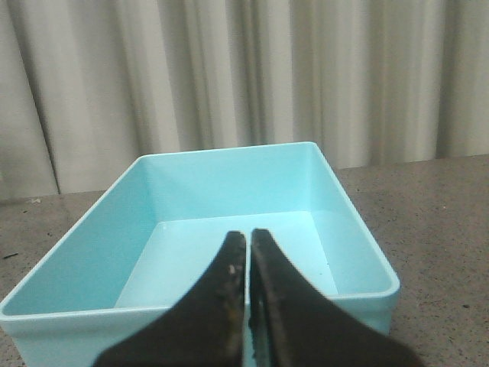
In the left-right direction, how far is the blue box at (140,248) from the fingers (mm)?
left by 123 mm

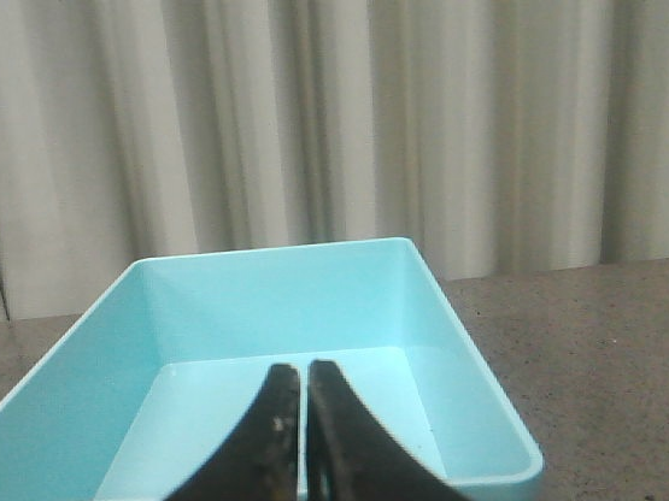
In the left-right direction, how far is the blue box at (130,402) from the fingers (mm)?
left by 123 mm

